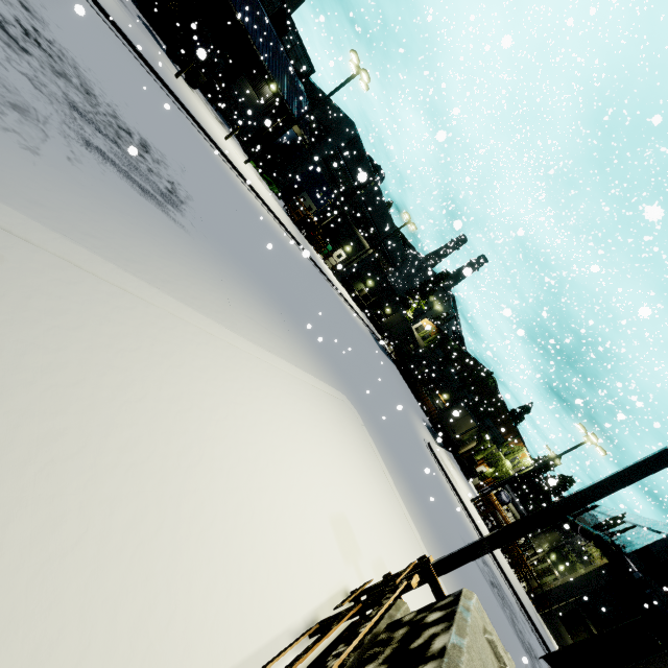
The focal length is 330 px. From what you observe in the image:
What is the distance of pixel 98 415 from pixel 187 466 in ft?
3.27

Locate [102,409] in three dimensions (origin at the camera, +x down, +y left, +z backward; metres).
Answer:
(0.67, 2.06, -2.97)

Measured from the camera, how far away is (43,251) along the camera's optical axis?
11.2 feet

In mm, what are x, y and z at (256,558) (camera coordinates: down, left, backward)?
(2379, 823, -3533)

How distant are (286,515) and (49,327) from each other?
11.2 ft

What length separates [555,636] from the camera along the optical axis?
22.5 metres

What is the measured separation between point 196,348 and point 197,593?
296 cm

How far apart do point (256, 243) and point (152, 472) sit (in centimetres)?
1164

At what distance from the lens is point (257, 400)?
5.53m

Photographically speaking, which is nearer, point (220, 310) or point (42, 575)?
point (42, 575)

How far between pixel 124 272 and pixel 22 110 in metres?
3.23

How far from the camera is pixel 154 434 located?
3307 mm

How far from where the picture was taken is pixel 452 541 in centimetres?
1358

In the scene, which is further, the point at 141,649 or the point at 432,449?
the point at 432,449

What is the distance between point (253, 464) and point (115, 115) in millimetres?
9008

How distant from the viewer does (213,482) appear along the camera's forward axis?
3.62 metres

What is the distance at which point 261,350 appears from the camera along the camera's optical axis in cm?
684

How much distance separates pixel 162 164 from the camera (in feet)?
29.7

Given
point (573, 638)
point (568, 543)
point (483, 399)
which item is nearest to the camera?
point (573, 638)

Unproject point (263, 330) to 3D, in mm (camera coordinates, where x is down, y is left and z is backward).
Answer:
(-93, 1790, -8484)

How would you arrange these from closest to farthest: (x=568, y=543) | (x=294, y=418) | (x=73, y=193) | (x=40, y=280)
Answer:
(x=40, y=280) < (x=73, y=193) < (x=294, y=418) < (x=568, y=543)

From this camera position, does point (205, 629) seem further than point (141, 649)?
Yes

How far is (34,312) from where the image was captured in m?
2.93
